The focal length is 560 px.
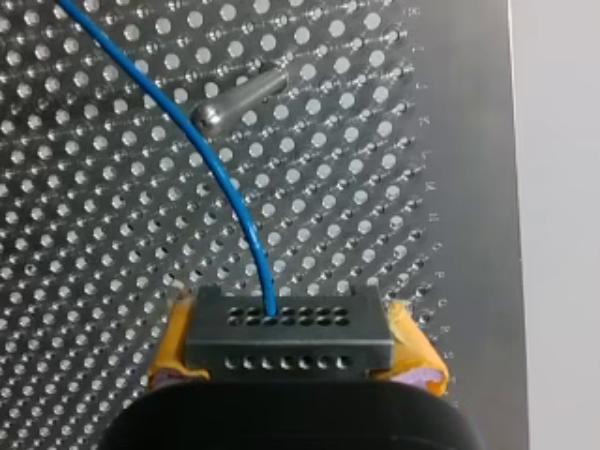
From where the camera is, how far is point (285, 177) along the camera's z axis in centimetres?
35.8

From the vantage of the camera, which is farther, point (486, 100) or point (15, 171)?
point (15, 171)

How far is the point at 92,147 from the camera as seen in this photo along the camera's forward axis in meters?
0.365

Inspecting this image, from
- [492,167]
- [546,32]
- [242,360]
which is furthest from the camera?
[492,167]

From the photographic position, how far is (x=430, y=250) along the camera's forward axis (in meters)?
0.363

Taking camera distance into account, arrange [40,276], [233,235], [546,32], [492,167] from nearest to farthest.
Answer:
[546,32] < [492,167] < [233,235] < [40,276]

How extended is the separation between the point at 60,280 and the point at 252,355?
334 mm

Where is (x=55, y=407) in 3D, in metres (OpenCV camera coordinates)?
(-0.195, 0.146, 0.442)

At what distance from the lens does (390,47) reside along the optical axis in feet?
1.068

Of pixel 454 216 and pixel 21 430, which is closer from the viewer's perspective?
pixel 454 216

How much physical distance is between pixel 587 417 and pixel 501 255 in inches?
5.48

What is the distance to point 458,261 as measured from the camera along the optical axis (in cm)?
36.4

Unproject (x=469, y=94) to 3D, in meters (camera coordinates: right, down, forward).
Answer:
(0.097, -0.074, 0.330)

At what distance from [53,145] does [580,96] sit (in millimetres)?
322

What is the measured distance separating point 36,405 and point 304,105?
32.0 centimetres

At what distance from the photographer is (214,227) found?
1.226 ft

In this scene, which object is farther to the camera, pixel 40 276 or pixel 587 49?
pixel 40 276

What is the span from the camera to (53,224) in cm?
38.8

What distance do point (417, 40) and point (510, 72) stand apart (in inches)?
2.16

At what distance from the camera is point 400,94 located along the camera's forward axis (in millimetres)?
334

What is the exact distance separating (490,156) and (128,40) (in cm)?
22.6

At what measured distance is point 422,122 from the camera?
13.29 inches

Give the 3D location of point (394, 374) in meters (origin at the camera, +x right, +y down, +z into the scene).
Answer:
(0.019, 0.030, 0.112)
